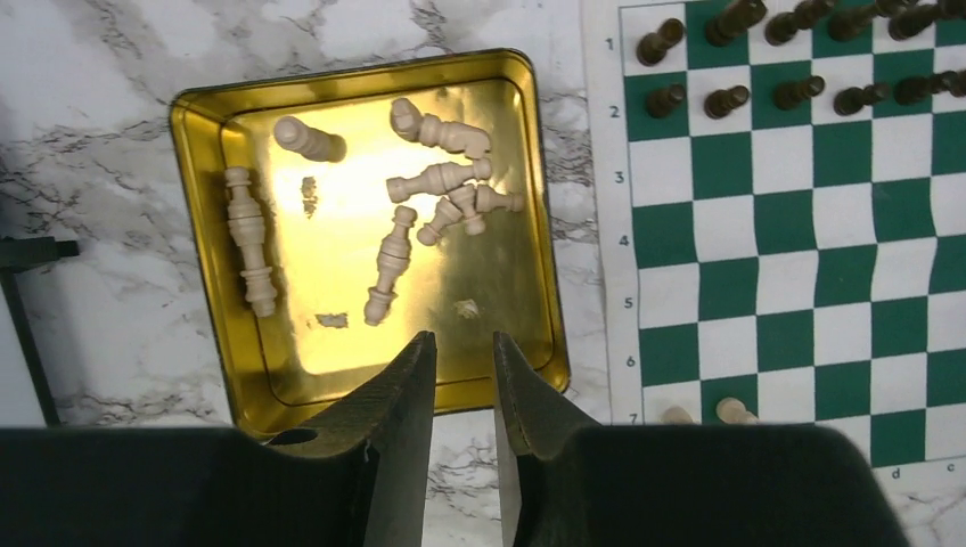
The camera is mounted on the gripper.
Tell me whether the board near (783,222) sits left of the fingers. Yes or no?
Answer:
No.
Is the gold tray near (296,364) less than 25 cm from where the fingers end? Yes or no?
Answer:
Yes.
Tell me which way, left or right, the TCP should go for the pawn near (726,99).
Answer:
Should be right.
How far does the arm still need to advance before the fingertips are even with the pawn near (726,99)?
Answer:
About 16.1 cm.
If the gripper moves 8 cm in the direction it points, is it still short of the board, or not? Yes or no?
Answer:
Yes.
